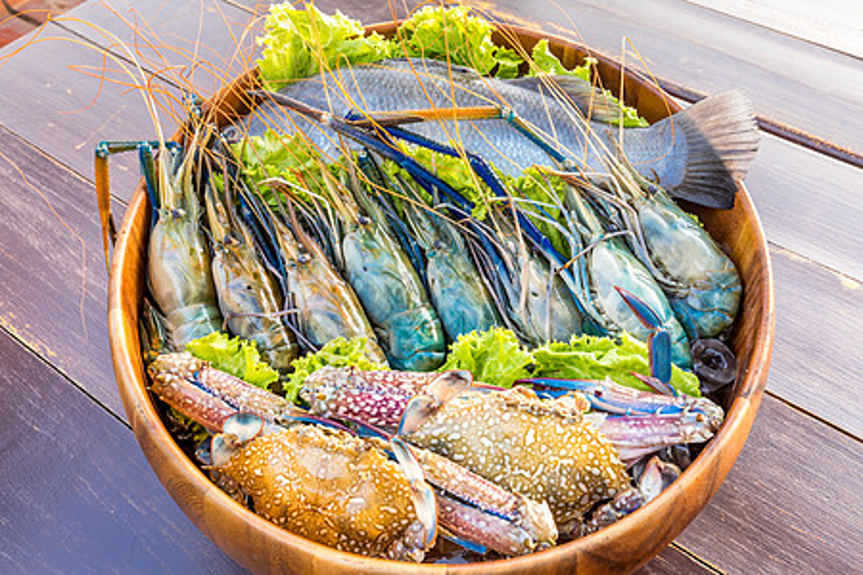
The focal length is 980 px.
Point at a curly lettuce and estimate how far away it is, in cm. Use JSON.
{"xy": [605, 363], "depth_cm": 55.1}
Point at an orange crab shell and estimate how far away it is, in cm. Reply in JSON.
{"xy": [330, 491], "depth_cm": 46.6}
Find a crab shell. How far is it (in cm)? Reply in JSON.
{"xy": [528, 449], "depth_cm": 48.8}
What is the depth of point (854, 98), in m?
0.78
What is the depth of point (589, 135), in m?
0.69
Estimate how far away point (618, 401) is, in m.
0.52
